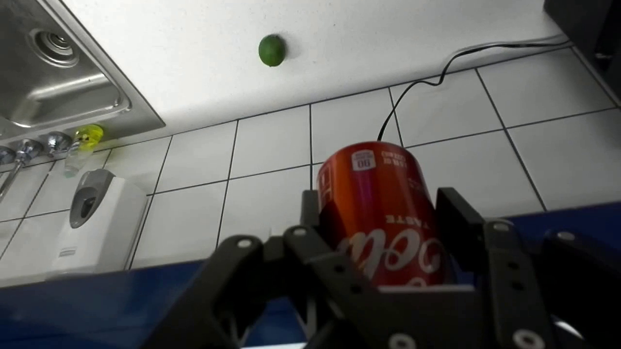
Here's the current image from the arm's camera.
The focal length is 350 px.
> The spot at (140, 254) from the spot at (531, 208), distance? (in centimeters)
77.1
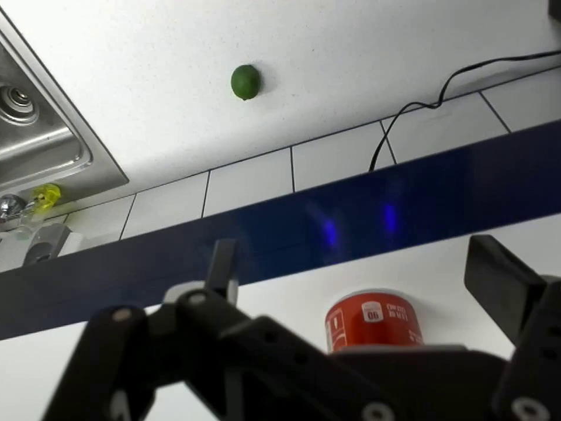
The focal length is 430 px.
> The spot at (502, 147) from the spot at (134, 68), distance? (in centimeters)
74.6
